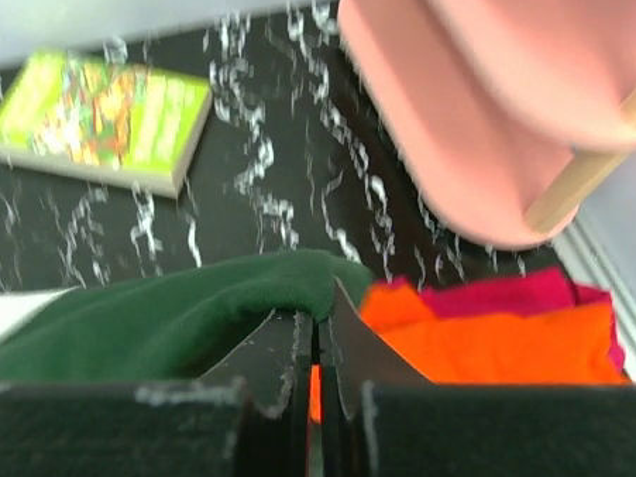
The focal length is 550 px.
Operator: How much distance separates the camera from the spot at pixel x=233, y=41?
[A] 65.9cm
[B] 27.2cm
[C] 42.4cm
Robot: [A] 65.9cm
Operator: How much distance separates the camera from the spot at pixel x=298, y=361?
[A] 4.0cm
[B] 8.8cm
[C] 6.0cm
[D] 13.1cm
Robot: [B] 8.8cm
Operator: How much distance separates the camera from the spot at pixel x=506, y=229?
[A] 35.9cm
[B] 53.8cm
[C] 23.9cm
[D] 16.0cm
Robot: [B] 53.8cm
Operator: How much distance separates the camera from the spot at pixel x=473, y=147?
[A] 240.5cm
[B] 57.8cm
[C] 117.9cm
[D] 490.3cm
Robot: [B] 57.8cm
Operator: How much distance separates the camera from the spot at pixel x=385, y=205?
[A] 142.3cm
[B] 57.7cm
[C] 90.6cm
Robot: [B] 57.7cm
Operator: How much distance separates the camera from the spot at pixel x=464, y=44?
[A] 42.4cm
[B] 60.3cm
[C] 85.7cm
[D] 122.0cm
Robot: [A] 42.4cm
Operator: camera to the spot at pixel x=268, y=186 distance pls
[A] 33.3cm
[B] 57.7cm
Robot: [B] 57.7cm
